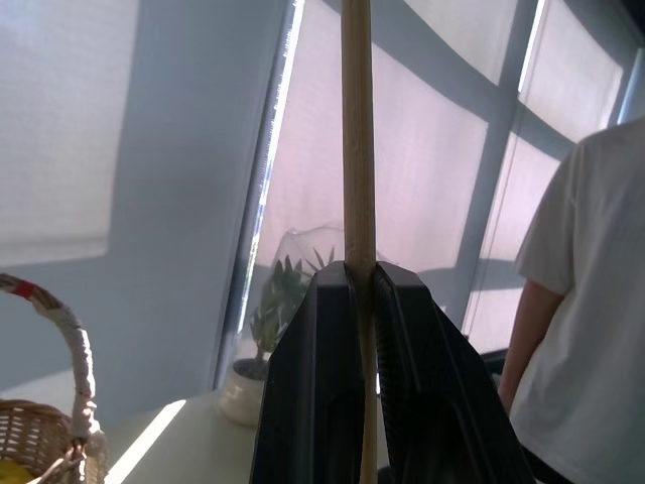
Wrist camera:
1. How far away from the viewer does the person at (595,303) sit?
Depth: 64.5 cm.
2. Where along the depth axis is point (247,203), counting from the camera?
The depth is 88.1 cm.
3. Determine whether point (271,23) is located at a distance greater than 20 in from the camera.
yes
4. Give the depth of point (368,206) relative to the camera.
Roughly 9.7 cm.
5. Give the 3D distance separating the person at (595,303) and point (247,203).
I get 67.9 cm.
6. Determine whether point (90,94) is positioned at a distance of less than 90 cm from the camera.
yes
